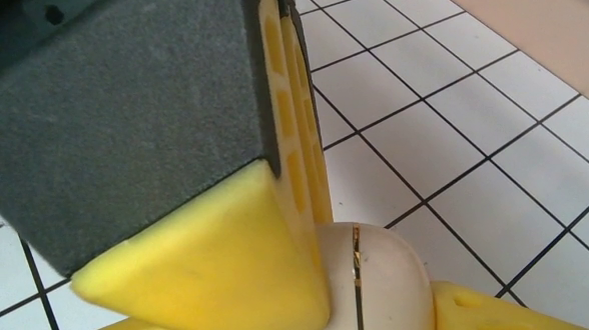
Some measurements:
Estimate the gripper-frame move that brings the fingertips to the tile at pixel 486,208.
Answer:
Right 15.6 cm, down 13.7 cm and forward 25.0 cm.
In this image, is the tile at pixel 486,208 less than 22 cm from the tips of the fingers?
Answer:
No.
